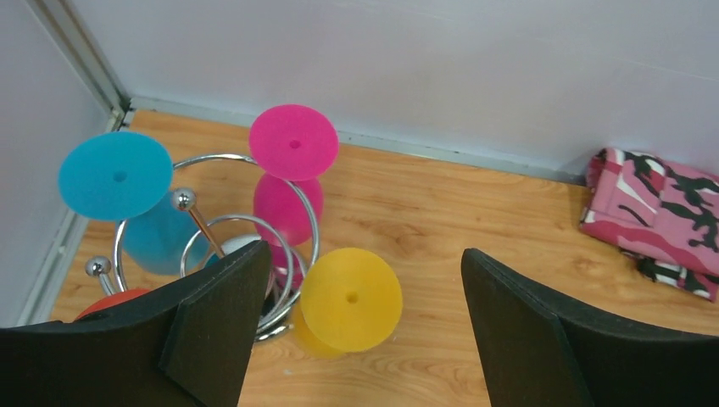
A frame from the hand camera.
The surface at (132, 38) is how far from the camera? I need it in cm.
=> Around 47.8 cm.
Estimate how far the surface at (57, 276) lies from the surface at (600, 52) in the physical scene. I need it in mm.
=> Around 728 mm.
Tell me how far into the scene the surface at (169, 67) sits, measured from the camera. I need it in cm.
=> Around 52.2 cm.
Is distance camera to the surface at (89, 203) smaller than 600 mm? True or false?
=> True.
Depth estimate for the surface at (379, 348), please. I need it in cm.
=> Around 48.5 cm.
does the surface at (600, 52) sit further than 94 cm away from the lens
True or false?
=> False.
